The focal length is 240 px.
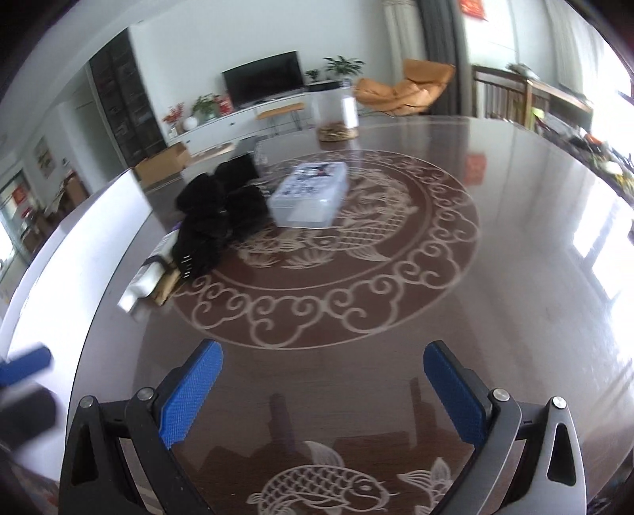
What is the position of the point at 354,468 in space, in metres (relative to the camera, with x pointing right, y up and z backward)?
(0.019, -0.109, -0.103)

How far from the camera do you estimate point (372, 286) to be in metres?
0.187

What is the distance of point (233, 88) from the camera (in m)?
2.166

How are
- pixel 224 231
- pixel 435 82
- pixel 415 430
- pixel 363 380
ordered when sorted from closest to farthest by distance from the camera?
pixel 415 430 < pixel 363 380 < pixel 224 231 < pixel 435 82

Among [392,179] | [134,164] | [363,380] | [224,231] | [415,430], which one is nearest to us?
[415,430]

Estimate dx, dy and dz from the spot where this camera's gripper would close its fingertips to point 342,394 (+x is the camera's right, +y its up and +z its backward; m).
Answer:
(0.012, -0.038, -0.007)

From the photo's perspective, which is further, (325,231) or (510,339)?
(325,231)

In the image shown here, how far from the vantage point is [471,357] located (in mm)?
131

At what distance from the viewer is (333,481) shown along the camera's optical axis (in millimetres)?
99

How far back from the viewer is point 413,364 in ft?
0.457

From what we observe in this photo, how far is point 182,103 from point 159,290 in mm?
3319

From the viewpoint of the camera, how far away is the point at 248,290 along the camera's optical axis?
20.8 centimetres

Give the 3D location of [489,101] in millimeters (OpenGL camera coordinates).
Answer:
(1627, 1649, -1484)

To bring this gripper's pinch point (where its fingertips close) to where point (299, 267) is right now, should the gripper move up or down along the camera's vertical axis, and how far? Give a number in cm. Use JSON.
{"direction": "up", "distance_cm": 4.0}

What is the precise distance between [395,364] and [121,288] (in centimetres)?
34.6

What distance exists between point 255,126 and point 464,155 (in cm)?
276.4

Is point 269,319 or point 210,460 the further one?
point 269,319

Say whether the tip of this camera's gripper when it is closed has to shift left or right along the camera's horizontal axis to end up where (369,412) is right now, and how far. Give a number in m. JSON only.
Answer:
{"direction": "right", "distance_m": 0.028}

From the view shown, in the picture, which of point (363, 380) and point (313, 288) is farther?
point (313, 288)

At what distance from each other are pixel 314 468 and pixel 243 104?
323.0 centimetres

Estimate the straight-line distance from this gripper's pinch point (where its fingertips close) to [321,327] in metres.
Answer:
0.042

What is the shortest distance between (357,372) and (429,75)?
8.289ft

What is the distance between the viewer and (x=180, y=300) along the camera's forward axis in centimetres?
21.5

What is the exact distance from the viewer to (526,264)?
0.166 metres

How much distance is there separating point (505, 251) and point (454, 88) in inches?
107.87

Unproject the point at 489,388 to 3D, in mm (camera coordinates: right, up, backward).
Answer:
(106, -73, -114)

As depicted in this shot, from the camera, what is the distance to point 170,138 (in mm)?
2379
